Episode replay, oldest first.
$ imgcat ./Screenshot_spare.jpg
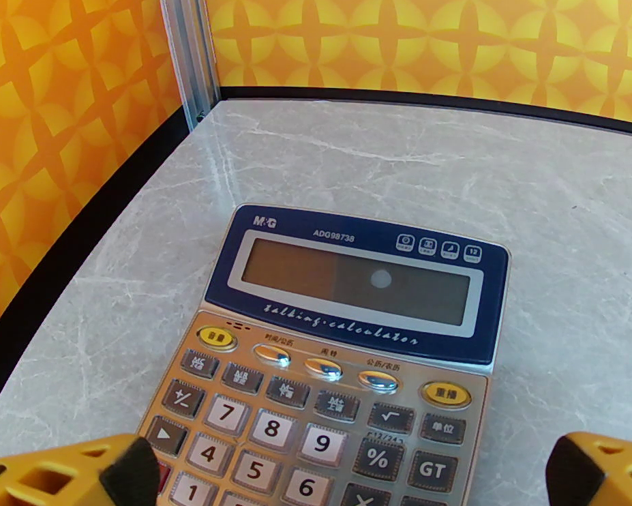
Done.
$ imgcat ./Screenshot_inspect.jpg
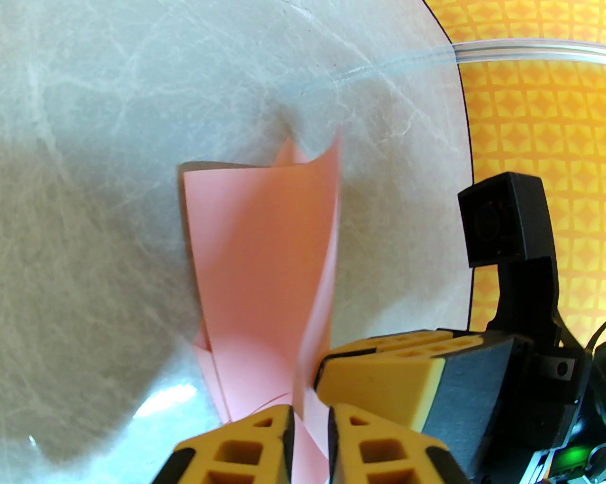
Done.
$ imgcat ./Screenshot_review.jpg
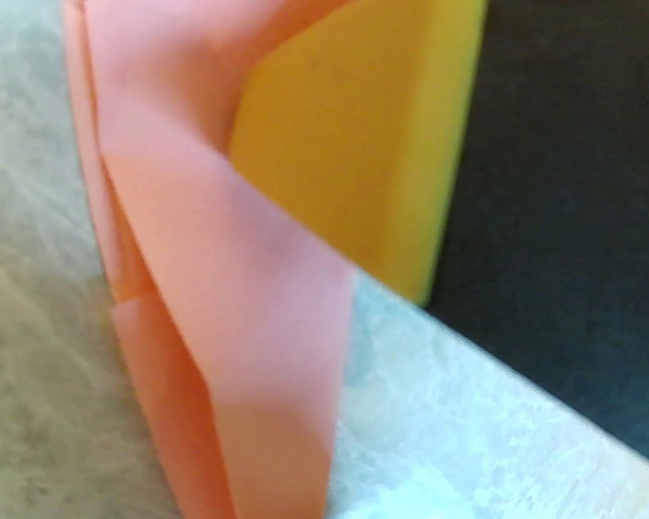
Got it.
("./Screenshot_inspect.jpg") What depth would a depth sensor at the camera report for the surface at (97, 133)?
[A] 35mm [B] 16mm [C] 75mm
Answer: C
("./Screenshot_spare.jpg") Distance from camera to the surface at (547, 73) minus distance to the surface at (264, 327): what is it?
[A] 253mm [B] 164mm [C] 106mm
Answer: B
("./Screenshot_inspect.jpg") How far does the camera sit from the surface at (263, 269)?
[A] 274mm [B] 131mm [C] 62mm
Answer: B
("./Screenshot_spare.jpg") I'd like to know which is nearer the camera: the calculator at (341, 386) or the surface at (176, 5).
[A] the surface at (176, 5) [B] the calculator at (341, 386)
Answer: B
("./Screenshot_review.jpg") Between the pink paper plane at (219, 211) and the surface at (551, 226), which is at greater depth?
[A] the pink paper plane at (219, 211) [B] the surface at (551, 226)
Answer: A
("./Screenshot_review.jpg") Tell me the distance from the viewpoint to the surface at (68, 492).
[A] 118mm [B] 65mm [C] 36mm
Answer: B
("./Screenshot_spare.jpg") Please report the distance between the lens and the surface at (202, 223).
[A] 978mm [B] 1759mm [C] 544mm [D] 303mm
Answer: D
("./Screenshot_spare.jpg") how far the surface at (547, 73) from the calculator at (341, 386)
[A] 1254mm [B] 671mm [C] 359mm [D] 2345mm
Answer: C
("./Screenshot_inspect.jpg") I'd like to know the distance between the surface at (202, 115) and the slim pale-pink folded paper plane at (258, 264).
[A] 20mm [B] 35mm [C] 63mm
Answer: C
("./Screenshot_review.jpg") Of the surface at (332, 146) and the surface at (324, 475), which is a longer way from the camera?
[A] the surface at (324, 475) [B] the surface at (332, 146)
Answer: A
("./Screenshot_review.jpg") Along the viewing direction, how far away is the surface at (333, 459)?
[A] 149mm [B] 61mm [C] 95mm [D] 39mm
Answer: C
